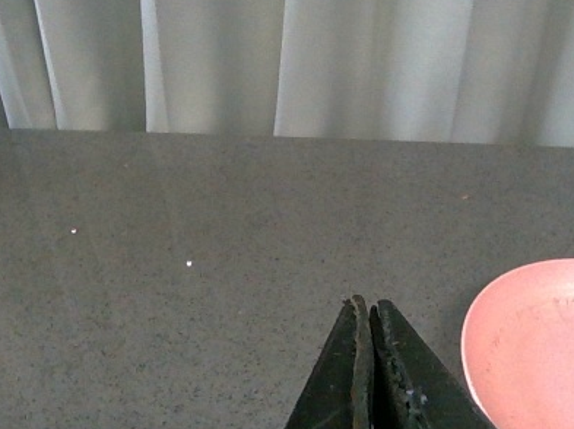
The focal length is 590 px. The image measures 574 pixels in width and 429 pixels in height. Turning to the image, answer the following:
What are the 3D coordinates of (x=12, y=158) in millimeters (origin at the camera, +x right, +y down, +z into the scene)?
(-310, -64, 669)

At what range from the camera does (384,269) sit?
0.488 m

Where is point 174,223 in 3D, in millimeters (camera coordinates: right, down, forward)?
(-105, 9, 553)

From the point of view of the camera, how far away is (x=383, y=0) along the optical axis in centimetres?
61.2

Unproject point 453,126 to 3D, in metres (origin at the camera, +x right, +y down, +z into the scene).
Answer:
(0.197, -0.105, 0.679)

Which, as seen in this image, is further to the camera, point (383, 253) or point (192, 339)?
point (383, 253)

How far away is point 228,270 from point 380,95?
1.009 ft

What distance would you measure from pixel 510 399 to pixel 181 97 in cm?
48.3

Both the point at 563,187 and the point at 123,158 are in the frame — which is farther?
the point at 123,158

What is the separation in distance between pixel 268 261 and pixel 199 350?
111mm

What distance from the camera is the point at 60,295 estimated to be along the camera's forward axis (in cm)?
47.0

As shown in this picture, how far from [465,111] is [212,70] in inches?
11.64

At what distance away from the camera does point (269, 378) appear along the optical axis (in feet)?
1.294

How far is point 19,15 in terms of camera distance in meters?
0.640

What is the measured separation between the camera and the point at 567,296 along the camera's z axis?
17.46 inches

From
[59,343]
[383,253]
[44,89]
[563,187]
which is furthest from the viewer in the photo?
[44,89]

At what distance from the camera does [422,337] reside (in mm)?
423

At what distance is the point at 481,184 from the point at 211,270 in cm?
30.1

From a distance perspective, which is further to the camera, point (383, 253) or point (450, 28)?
point (450, 28)

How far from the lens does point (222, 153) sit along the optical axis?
672 millimetres

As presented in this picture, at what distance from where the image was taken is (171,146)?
688 mm

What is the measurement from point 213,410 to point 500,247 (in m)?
0.288

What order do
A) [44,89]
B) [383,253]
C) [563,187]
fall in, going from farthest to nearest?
[44,89]
[563,187]
[383,253]
